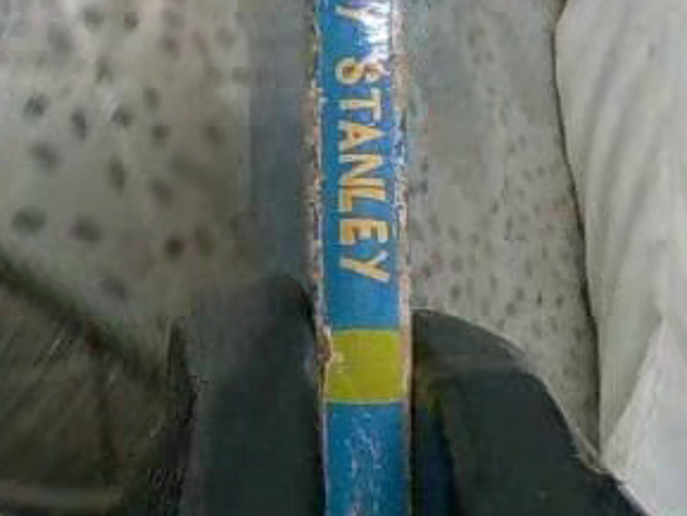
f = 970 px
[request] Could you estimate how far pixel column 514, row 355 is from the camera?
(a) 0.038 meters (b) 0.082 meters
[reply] (b) 0.082 meters
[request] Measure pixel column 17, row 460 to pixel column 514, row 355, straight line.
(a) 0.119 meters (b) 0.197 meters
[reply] (b) 0.197 meters
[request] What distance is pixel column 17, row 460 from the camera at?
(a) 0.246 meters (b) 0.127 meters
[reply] (a) 0.246 meters
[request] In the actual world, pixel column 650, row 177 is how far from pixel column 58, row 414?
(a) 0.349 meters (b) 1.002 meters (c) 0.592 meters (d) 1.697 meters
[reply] (a) 0.349 meters
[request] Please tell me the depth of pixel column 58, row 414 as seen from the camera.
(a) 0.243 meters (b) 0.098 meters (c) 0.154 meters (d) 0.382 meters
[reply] (a) 0.243 meters
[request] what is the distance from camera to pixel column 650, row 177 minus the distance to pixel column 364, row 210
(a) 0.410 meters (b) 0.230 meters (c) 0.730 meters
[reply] (a) 0.410 meters
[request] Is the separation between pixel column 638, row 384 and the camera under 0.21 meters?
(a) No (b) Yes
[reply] (a) No
